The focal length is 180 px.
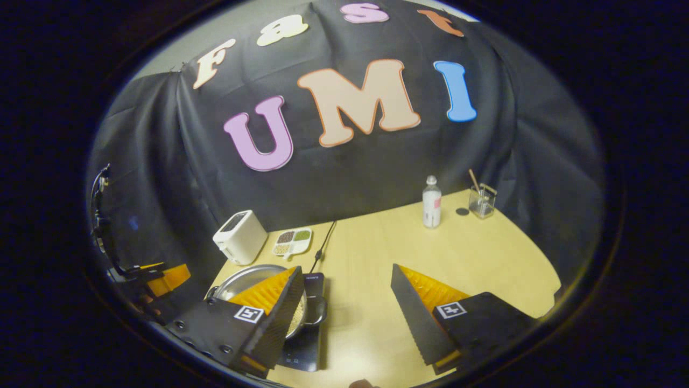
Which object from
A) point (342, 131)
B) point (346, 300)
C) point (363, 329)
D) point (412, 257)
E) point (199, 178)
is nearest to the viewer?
point (363, 329)

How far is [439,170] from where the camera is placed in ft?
2.021

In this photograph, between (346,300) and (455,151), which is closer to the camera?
(346,300)

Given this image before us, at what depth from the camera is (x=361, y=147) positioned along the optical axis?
564 millimetres

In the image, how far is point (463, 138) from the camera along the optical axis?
54.2 centimetres

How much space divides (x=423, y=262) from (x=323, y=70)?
28.82 inches

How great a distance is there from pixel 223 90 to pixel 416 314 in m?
0.830

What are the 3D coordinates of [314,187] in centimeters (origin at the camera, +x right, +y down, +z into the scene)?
(-11.7, -4.7, 64.1)

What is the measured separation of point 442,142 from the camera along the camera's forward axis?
556 mm

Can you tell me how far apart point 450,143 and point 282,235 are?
81.3cm

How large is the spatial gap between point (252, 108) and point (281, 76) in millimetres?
166

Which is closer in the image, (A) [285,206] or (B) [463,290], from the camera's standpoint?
(B) [463,290]

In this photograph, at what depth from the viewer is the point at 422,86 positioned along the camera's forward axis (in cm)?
44.0

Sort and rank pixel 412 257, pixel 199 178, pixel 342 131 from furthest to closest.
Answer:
pixel 199 178, pixel 342 131, pixel 412 257

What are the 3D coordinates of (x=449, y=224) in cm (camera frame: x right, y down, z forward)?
(37.1, 10.5, 52.7)

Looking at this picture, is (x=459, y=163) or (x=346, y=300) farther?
(x=459, y=163)

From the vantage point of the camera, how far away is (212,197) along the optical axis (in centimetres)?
64.5

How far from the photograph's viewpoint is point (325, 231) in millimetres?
677

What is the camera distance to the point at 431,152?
576 mm

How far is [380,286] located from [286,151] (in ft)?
1.858

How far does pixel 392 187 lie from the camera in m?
0.650

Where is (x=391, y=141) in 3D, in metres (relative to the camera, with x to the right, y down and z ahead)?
(0.160, -0.222, 0.553)

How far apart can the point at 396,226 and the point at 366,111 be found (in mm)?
465
